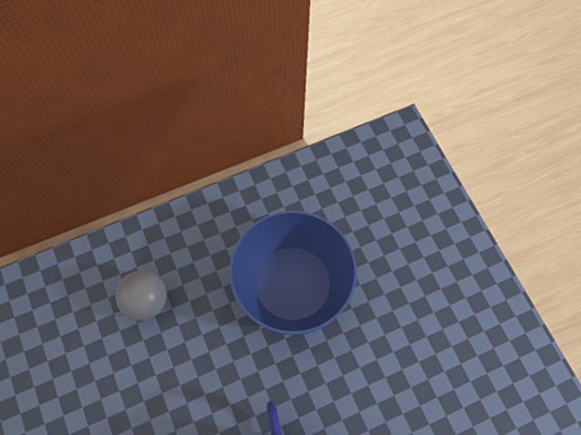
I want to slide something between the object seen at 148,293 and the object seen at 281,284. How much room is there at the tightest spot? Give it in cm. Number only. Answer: 8.0
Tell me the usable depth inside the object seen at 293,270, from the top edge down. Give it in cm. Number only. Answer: 5.8
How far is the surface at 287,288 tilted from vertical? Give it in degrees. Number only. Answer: 90
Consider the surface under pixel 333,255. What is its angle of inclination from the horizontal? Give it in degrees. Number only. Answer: 61
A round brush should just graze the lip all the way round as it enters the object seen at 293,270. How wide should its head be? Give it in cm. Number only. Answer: 13.5
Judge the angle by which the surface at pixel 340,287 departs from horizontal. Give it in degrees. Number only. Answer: 61
